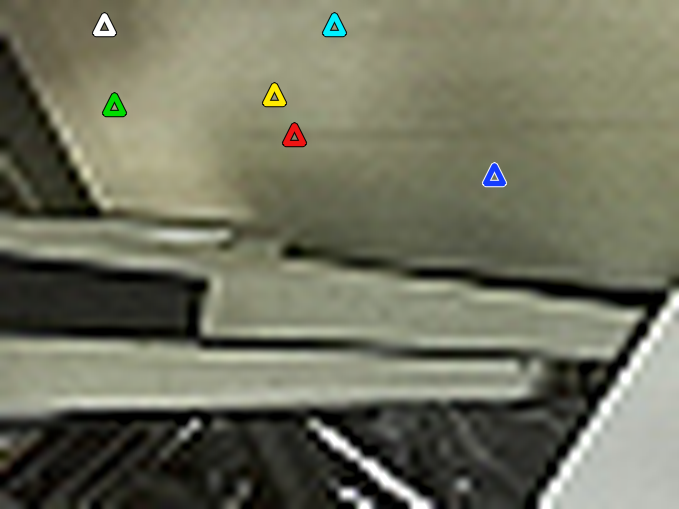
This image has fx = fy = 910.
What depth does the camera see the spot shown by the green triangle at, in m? About 1.55 m.
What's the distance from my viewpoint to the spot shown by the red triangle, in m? Maybe 1.33 m.
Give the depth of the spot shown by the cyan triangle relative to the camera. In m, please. Roughly 1.15 m.
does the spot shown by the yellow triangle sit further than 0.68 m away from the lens Yes.
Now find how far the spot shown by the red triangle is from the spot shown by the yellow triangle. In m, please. Roughly 0.07 m.
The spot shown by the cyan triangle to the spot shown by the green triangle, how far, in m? The distance is about 0.55 m.
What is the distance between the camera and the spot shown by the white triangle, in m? Maybe 1.42 m.
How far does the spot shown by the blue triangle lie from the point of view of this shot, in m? Somewhere near 1.16 m.
